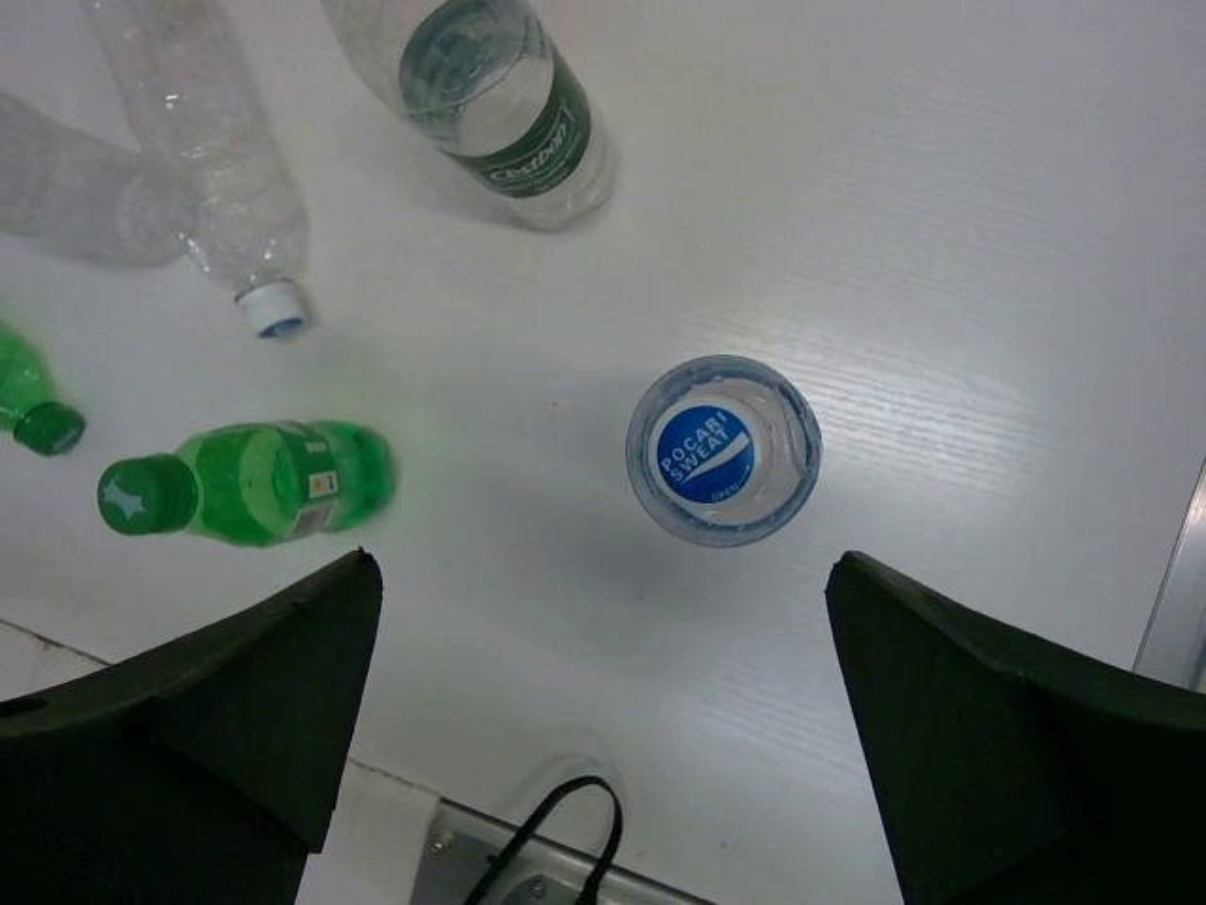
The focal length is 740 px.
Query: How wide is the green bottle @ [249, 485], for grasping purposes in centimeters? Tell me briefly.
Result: Somewhere near 5.4 centimeters.
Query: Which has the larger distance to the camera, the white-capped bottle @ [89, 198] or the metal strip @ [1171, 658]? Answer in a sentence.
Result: The white-capped bottle lies farther out.
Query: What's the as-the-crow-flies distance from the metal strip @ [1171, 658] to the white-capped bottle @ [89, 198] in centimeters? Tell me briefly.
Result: Close to 65.9 centimeters.
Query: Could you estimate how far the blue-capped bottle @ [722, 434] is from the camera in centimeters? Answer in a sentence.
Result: The camera is 18.1 centimeters from the blue-capped bottle @ [722, 434].
